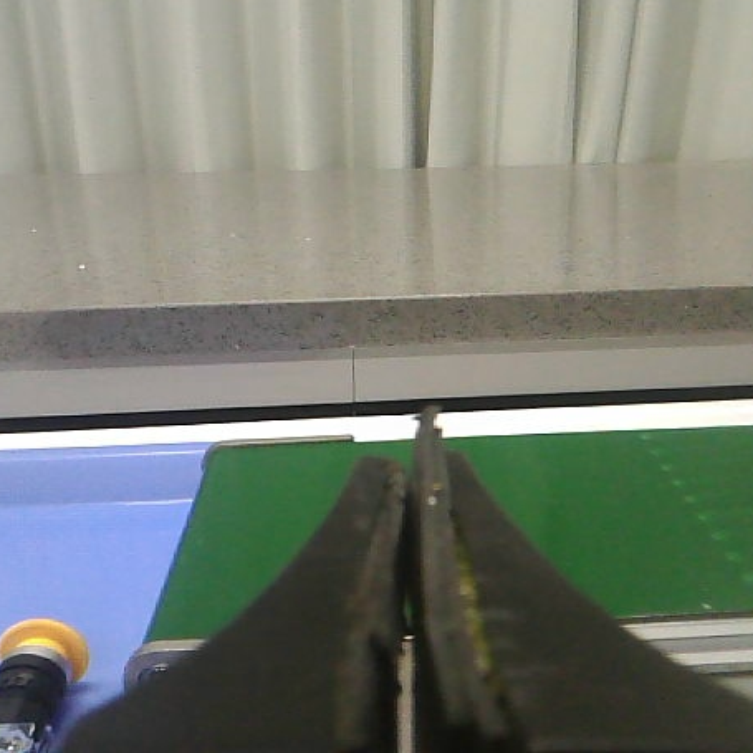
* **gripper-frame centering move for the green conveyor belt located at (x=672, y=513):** right by 124 millimetres / down by 140 millimetres
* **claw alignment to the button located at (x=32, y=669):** left by 149 millimetres / down by 176 millimetres
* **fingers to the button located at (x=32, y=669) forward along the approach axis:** 168 millimetres
